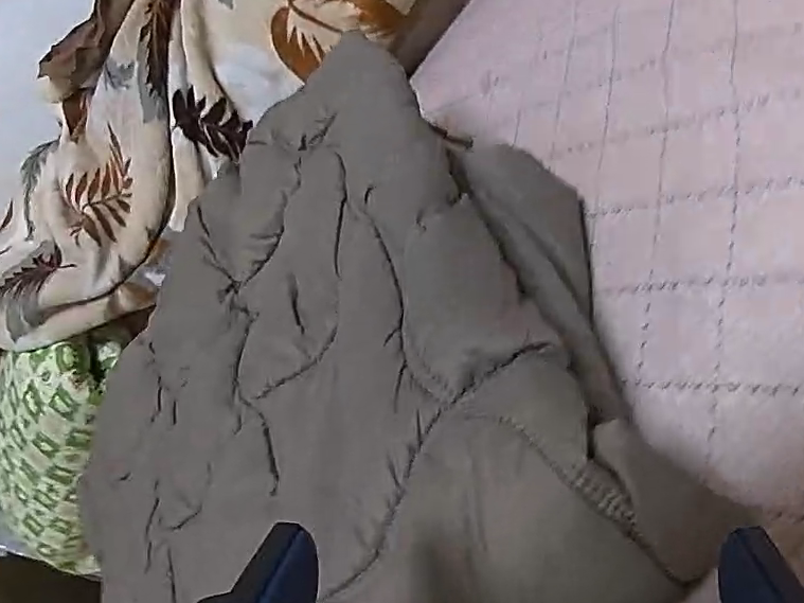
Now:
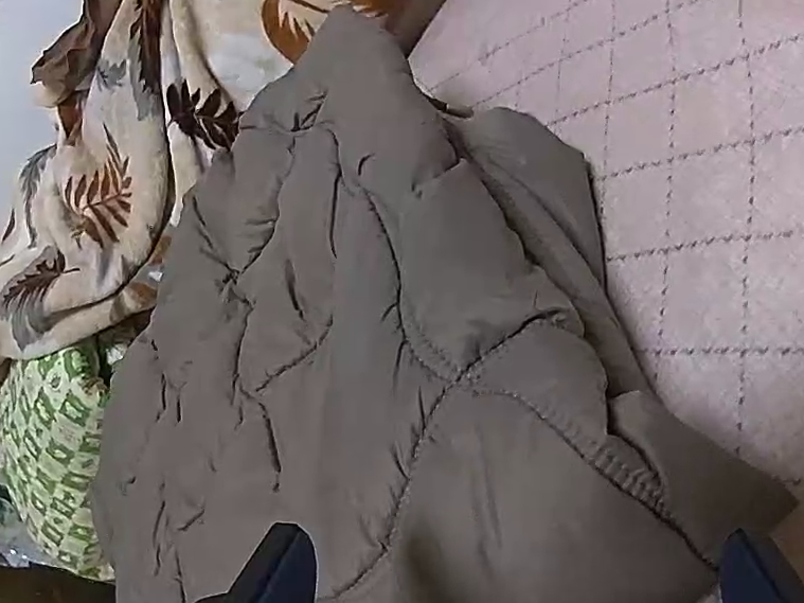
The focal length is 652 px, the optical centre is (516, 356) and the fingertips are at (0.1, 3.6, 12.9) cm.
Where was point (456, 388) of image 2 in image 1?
[451, 410]
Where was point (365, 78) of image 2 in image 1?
[374, 108]
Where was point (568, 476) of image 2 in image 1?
[550, 495]
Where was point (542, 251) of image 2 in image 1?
[534, 285]
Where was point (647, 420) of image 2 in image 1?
[623, 447]
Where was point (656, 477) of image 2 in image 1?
[628, 500]
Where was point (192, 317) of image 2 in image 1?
[192, 323]
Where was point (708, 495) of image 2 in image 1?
[676, 518]
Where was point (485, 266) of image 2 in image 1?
[482, 298]
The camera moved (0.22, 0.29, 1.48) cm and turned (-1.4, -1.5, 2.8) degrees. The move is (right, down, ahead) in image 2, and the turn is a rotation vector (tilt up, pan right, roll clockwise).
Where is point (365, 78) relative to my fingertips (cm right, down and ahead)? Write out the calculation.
In image 1: (374, 108)
Lens distortion: too large to triangulate
Depth by eye: about 23.8 cm
Right of the camera: about -6.0 cm
Down from the camera: about -11.1 cm
Offset = (right, down, depth) - fingertips = (-6.0, -11.1, 23.8) - (0.1, 3.6, 12.9) = (-6.1, -14.7, 10.9) cm
Between the fingers? no
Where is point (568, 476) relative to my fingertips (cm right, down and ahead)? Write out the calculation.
In image 1: (550, 495)
Lens distortion: small
With the camera's turn undone = (550, 495) rotated by (1.4, 1.5, -2.8) degrees = (573, 476)
Shift in x = 573 - 568 = 5 px, too small to triangulate
Depth by eye: about 13.2 cm
Right of the camera = (x - centre x) * depth / focal length = (568 - 516) * 13.2 / 652 = 1.1 cm
Down from the camera = (y - centre y) * depth / focal length = (476 - 356) * 13.2 / 652 = 2.4 cm
Offset = (right, down, depth) - fingertips = (1.1, 2.4, 13.2) - (0.1, 3.6, 12.9) = (1.0, -1.2, 0.3) cm
Between the fingers? maybe
